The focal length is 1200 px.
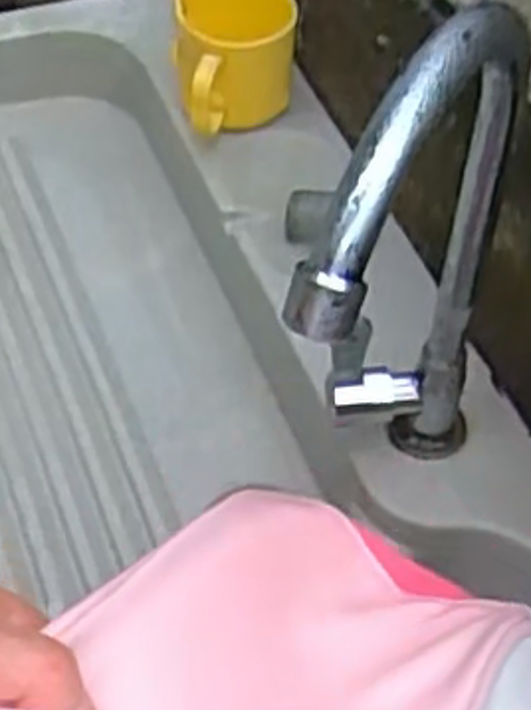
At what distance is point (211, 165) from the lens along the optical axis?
781 millimetres

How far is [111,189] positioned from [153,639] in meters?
0.51

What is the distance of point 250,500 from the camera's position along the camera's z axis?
412 millimetres

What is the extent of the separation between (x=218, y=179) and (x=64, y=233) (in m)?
0.11

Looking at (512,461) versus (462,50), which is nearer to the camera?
(462,50)

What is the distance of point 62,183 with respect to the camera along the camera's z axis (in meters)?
0.82

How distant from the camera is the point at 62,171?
2.713 ft

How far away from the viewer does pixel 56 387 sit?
29.15 inches

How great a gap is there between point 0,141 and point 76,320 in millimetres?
158

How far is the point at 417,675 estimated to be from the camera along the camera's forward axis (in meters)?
0.39

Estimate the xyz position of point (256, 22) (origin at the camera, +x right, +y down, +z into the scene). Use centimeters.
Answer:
(-0.5, -20.2, 75.8)

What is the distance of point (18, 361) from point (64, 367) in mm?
28

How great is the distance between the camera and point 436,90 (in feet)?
1.24

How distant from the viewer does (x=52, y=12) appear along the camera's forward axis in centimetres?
87.3

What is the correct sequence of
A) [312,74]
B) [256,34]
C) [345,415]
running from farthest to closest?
1. [312,74]
2. [256,34]
3. [345,415]

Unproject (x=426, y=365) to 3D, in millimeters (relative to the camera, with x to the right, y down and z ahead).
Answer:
(81, 6, 602)

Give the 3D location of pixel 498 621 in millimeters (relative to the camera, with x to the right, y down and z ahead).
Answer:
(80, 92, 405)

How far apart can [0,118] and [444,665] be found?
586 millimetres

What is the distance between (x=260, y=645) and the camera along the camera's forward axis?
0.38m

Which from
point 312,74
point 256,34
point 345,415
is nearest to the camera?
point 345,415

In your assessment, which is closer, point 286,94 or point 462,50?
point 462,50

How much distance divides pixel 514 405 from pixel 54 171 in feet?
1.17
